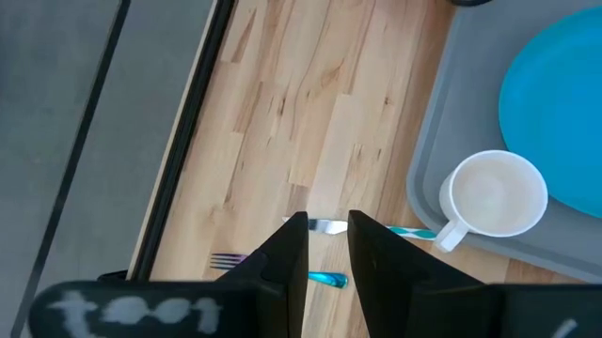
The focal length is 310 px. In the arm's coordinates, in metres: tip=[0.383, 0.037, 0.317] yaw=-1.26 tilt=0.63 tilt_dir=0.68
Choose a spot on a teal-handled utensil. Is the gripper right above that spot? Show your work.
Teal-handled utensil: at (414, 232)
Where the gripper would land: (372, 238)
Gap right in the image ≈ 0.053 m
Gap up in the image ≈ 0.006 m
Image right, in the arm's axes = (cos(yaw), sin(yaw)) = (cos(-1.26), sin(-1.26)) = (0.306, -0.952)
Image up, in the arm's axes = (-sin(yaw), cos(yaw)) = (0.952, 0.306)
Move = gap right × image right + gap up × image up = 0.053 × (0.306, -0.952) + 0.006 × (0.952, 0.306) = (0.022, -0.049) m
Target = tip + move = (0.383, 0.037) + (0.022, -0.049) = (0.405, -0.012) m
Length of the move = √(0.022² + (-0.049)²) = 0.054 m
Lined up (within 0.02 m)? 0.054 ≥ 0.02, so no
